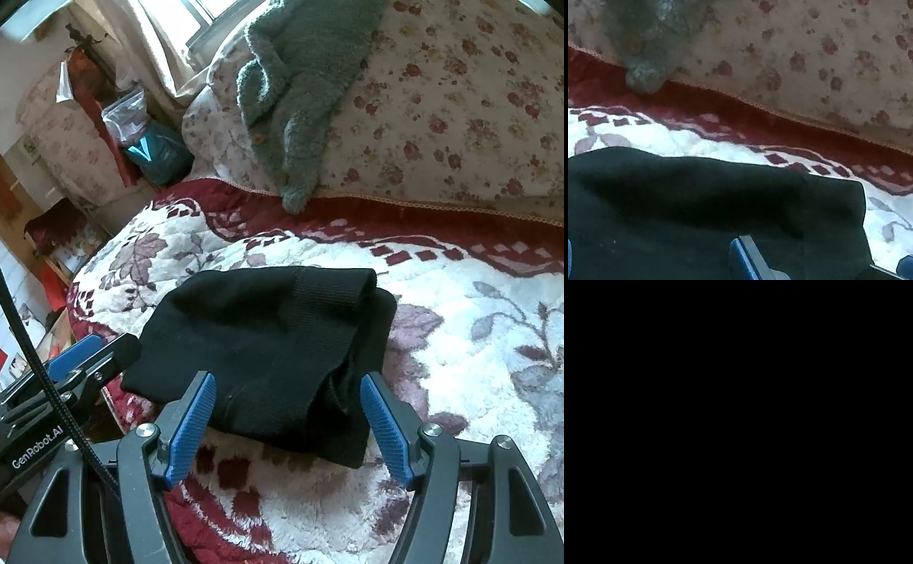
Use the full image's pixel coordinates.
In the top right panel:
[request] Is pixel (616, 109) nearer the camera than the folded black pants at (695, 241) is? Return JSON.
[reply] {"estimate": false}
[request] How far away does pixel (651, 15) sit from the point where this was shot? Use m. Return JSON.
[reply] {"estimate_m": 0.459}
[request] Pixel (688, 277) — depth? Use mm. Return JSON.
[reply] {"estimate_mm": 167}
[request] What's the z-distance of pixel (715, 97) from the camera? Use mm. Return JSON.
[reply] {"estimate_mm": 492}
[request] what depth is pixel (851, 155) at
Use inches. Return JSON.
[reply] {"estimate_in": 17.5}
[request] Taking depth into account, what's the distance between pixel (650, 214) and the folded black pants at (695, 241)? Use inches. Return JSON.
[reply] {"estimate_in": 1.4}
